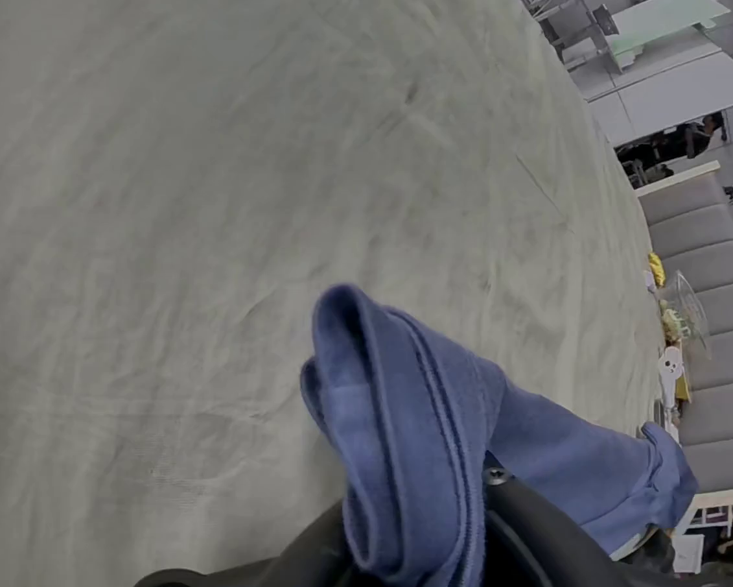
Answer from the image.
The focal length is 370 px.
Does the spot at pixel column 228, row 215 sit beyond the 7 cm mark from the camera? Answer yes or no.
yes
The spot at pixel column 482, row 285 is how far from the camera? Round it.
about 24 cm
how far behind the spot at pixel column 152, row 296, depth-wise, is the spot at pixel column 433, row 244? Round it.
about 10 cm
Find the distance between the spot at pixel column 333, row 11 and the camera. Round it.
about 20 cm
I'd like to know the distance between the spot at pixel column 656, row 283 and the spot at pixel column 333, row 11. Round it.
about 115 cm
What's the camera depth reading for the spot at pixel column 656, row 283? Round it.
about 89 cm
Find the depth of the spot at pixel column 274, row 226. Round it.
about 15 cm
